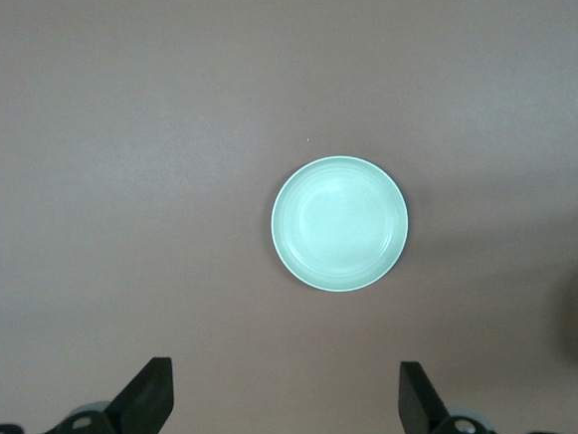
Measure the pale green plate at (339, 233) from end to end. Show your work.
Real size ≈ 18.6 cm
Endpoints: (339, 156), (339, 291)
Size in pixels = 291 - 156 = 135 px
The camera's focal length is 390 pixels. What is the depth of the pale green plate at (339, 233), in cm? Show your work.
Depth = focal length · real size / size in pixels = 390 · 18.6 / 135 = 53.7 cm
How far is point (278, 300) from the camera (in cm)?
56.3
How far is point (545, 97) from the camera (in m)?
0.51
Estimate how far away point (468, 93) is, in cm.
51.0
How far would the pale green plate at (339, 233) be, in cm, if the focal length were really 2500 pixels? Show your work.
Depth = focal length · real size / size in pixels = 2500 · 18.6 / 135 = 344.4 cm
